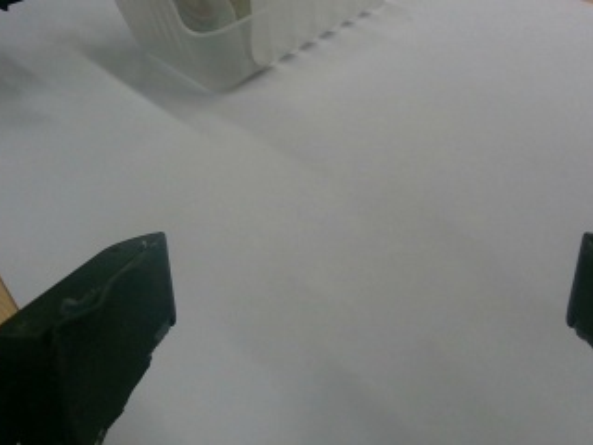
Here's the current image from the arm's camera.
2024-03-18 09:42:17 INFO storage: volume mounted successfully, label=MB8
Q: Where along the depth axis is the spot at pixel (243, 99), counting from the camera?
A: 315 millimetres
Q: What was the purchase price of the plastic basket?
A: The photo cannot show that.
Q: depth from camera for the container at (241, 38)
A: 289 millimetres
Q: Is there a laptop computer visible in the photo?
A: No, there is not.
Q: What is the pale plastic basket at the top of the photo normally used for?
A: Holding or storing small items.
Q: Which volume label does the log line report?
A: The log line reports the volume label MB8.
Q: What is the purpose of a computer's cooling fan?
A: To prevent components from overheating.
